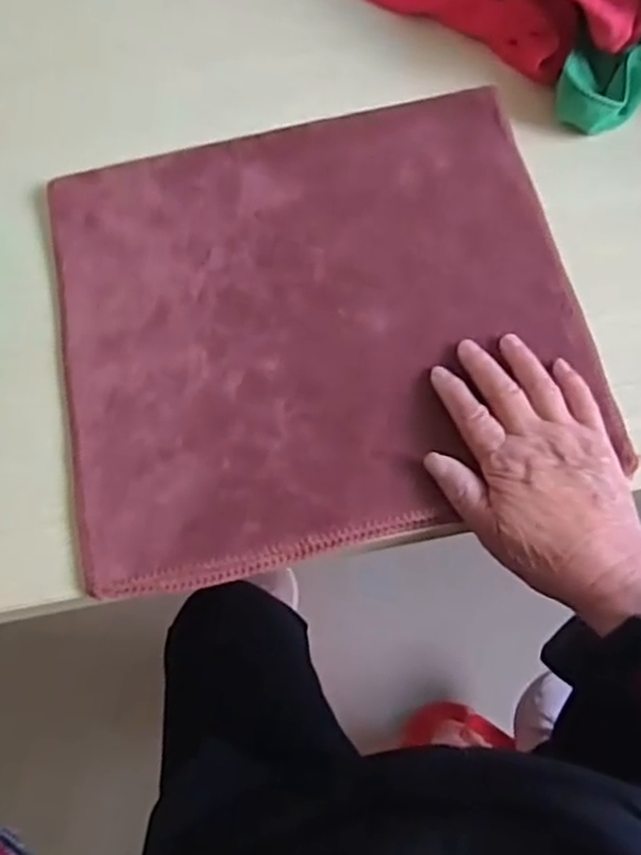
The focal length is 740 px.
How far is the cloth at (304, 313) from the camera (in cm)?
48.1
